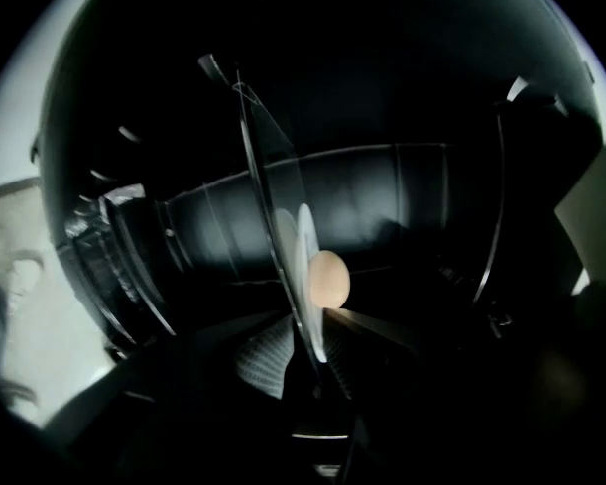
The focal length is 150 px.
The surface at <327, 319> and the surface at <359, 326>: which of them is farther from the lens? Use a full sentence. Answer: Between the surface at <327, 319> and the surface at <359, 326>, the one lying at greater depth is the surface at <327, 319>.
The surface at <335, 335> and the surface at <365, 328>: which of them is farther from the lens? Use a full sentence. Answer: Between the surface at <335, 335> and the surface at <365, 328>, the one lying at greater depth is the surface at <335, 335>.
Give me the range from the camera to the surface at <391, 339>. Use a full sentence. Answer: The camera's distance to the surface at <391, 339> comes out to 5.1 centimeters.
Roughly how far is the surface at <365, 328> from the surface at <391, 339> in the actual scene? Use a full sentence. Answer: A straight line from the surface at <365, 328> to the surface at <391, 339> would be 1.4 centimeters long.
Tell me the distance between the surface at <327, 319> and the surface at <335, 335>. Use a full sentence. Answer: The surface at <327, 319> and the surface at <335, 335> are 1.2 centimeters apart.
